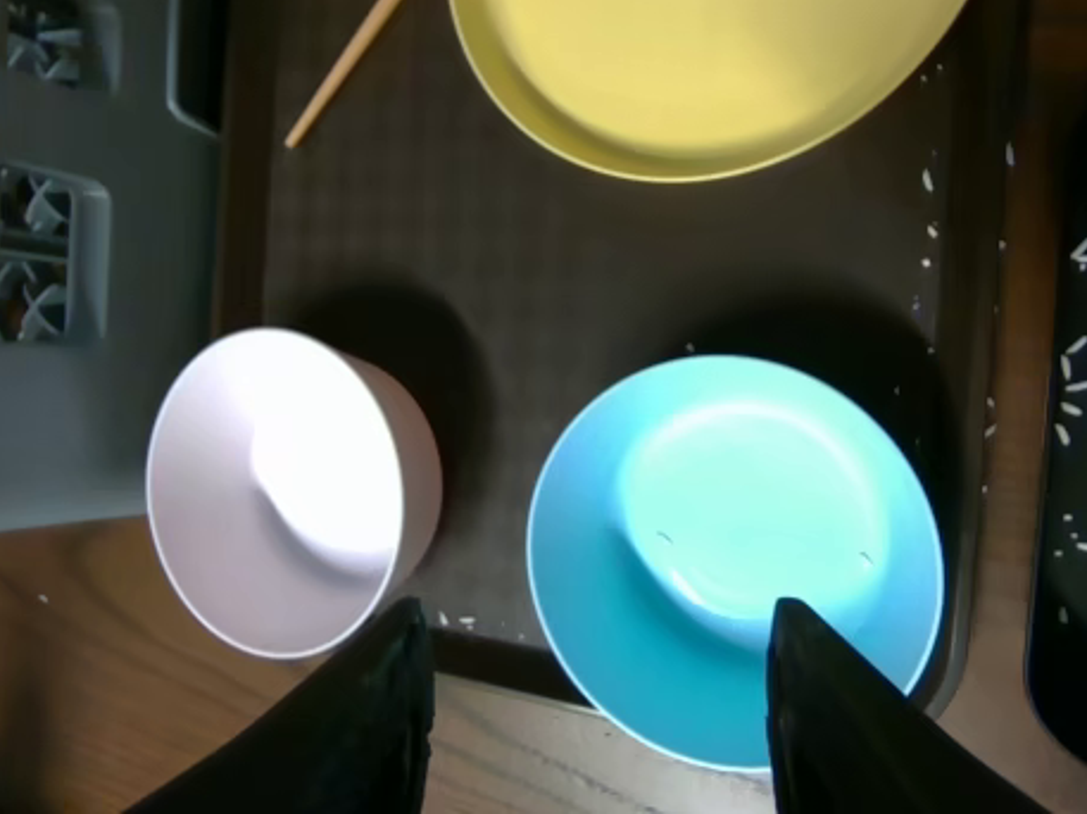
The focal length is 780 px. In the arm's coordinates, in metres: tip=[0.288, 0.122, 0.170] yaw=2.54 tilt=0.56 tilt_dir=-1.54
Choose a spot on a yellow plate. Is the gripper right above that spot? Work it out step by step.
Yellow plate: pixel (679, 67)
Going straight down, the gripper lands at: (775, 497)
Offset right in the picture ≈ -0.033 m
Offset up in the picture ≈ 0.147 m
Picture right, in the arm's axes = (cos(yaw), sin(yaw)) = (cos(2.54), sin(2.54)) = (-0.824, 0.566)
Picture up, in the arm's axes = (-sin(yaw), cos(yaw)) = (-0.566, -0.824)
Move = offset right × picture right + offset up × picture up = -0.033 × (-0.824, 0.566) + 0.147 × (-0.566, -0.824) = (-0.056, -0.140) m
Target = tip + move = (0.288, 0.122) + (-0.056, -0.140) = (0.232, -0.018) m
Distance to move = √((-0.056)² + (-0.140)²) = 0.151 m
Lined up (within 0.02 m)? 0.151 ≥ 0.02, so no
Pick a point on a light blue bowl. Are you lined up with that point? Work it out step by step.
Light blue bowl: pixel (731, 496)
Going straight down, the gripper lands at: (775, 497)
Offset right in the picture ≈ -0.015 m
Offset up in the picture ≈ -0.002 m
Picture right, in the arm's axes = (cos(yaw), sin(yaw)) = (cos(2.54), sin(2.54)) = (-0.824, 0.566)
Picture up, in the arm's axes = (-sin(yaw), cos(yaw)) = (-0.566, -0.824)
Move = offset right × picture right + offset up × picture up = -0.015 × (-0.824, 0.566) + (-0.002) × (-0.566, -0.824) = (0.013, -0.007) m
Target = tip + move = (0.288, 0.122) + (0.013, -0.007) = (0.301, 0.115) m
Distance to move = √(0.013² + (-0.007)²) = 0.015 m
Lined up (within 0.02 m)? 0.015 < 0.02, so yes
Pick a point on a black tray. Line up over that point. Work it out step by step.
Black tray: pixel (510, 274)
Going straight down, the gripper lands at: (775, 497)
Offset right in the picture ≈ -0.099 m
Offset up in the picture ≈ 0.079 m
Picture right, in the arm's axes = (cos(yaw), sin(yaw)) = (cos(2.54), sin(2.54)) = (-0.824, 0.566)
Picture up, in the arm's axes = (-sin(yaw), cos(yaw)) = (-0.566, -0.824)
Move = offset right × picture right + offset up × picture up = -0.099 × (-0.824, 0.566) + 0.079 × (-0.566, -0.824) = (0.037, -0.121) m
Target = tip + move = (0.288, 0.122) + (0.037, -0.121) = (0.325, 0.001) m
Distance to move = √(0.037² + (-0.121)²) = 0.127 m
Lined up to begin with (within 0.02 m)? 0.127 ≥ 0.02, so no
